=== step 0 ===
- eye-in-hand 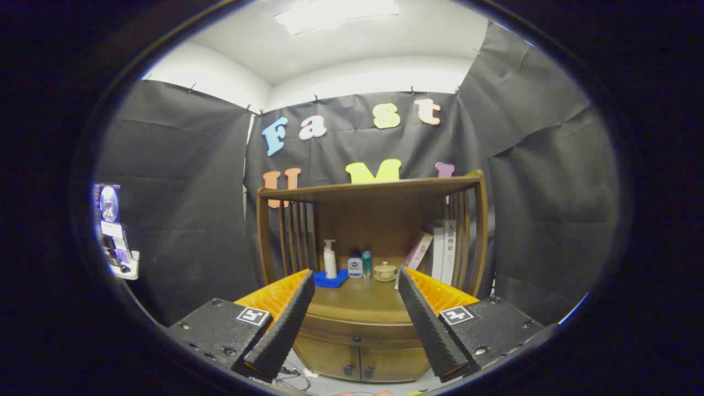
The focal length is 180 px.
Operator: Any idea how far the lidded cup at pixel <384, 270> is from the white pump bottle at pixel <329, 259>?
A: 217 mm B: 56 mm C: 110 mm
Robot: A
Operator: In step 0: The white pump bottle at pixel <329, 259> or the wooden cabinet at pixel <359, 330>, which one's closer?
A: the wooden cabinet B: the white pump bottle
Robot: A
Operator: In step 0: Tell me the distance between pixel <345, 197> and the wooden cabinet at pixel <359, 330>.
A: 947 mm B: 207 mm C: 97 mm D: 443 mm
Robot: D
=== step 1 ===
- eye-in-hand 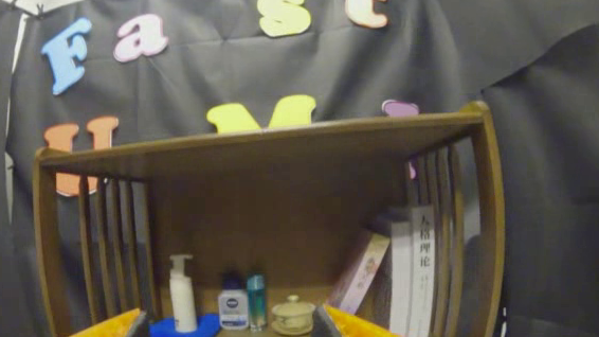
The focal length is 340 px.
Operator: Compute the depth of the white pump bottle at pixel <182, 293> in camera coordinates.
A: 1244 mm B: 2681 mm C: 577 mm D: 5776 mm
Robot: C
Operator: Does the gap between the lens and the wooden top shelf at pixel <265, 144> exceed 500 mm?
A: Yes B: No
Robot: B
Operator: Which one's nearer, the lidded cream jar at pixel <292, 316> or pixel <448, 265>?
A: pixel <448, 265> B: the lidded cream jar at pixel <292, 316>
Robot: A
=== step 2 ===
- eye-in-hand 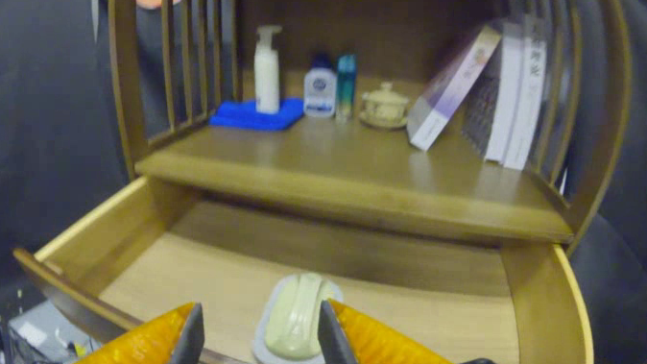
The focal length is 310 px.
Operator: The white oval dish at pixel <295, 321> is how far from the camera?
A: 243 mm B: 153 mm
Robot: A
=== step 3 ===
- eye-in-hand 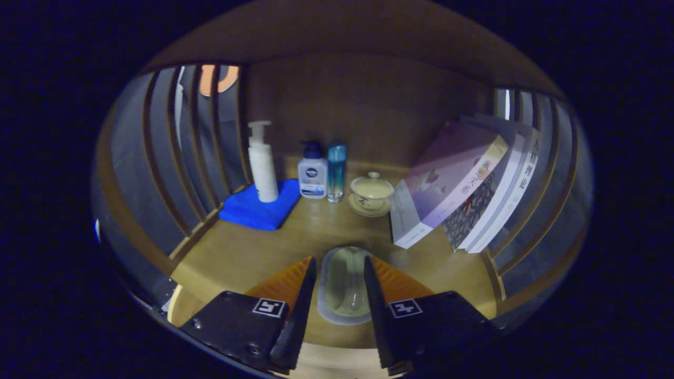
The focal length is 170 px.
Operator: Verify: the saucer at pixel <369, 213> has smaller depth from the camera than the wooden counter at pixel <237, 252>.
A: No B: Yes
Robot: A
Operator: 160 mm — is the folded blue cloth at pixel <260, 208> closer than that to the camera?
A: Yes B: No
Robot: B
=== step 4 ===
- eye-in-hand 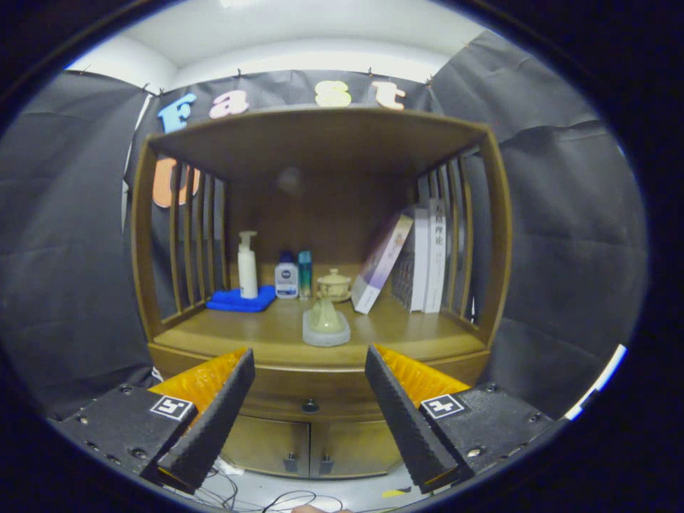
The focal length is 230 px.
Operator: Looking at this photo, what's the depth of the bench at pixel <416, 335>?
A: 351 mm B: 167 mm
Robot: A
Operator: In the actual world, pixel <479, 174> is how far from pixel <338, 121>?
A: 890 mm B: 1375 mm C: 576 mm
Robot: A
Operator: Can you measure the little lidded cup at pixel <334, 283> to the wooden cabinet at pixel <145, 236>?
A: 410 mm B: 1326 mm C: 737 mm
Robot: A
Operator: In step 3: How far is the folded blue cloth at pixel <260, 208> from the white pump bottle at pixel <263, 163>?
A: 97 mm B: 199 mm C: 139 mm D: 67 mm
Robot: A
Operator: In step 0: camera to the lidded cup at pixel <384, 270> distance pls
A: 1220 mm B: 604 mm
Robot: B
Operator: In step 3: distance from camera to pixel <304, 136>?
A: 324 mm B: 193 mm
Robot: A
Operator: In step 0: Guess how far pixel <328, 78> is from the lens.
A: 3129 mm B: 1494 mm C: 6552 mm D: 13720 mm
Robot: B
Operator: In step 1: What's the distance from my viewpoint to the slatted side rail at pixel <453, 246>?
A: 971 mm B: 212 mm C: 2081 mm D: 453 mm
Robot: D
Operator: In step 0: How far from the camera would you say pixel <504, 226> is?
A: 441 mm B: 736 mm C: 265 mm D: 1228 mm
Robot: B
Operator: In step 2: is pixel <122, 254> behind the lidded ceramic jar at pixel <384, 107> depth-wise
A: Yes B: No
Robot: B
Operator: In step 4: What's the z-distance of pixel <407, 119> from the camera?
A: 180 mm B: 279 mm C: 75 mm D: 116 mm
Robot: B
